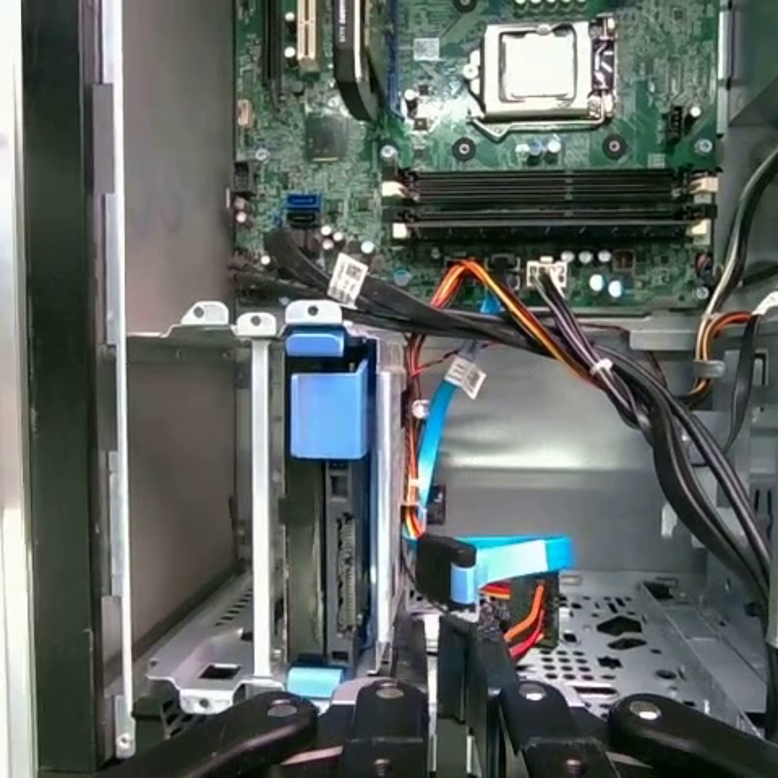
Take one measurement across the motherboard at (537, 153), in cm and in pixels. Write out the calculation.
True size ≈ 24.3 cm
Endpoints: (236, 150), (717, 156)
Size in pixels = √((717 - 236)² + (156 - 150)²) = 481 px
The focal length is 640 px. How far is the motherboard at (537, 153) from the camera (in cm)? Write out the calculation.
Depth = focal length · true size / size in pixels = 640 · 24.3 / 481 = 32.3 cm
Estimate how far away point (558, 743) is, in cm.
9.3
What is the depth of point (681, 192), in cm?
30.7
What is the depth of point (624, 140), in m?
0.317
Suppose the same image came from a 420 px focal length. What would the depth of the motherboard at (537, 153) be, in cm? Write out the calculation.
Depth = focal length · true size / size in pixels = 420 · 24.3 / 481 = 21.2 cm
